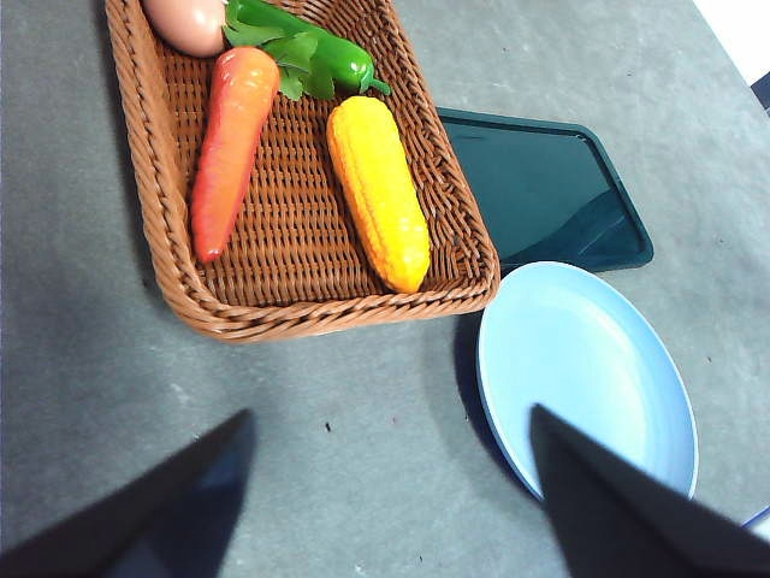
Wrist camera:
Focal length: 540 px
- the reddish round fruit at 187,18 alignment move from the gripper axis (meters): left: 0.128 / up: 0.109
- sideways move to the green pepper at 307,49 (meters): left: 0.059
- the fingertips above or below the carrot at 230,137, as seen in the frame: below
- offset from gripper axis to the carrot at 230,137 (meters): left: 0.094 / up: 0.043
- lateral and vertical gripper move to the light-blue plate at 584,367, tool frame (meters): right: 0.147 / down: 0.136
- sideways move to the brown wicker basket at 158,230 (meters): left: 0.105
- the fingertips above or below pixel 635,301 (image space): below
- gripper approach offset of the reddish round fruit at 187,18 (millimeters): 269
